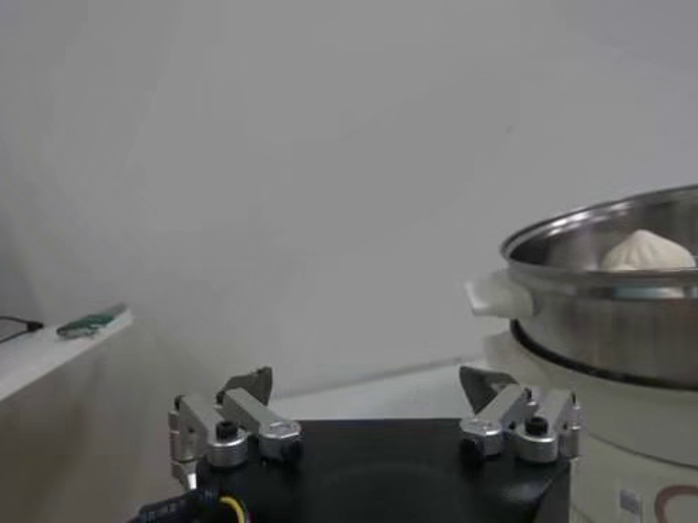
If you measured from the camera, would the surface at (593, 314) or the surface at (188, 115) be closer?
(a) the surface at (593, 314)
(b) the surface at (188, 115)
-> a
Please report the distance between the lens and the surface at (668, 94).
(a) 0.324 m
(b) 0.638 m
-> b
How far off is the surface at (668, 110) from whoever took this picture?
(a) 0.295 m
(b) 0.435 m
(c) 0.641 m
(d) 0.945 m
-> c
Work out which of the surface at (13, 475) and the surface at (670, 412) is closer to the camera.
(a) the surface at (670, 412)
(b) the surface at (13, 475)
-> a
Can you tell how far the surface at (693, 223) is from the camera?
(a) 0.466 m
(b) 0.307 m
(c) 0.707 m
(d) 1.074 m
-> a
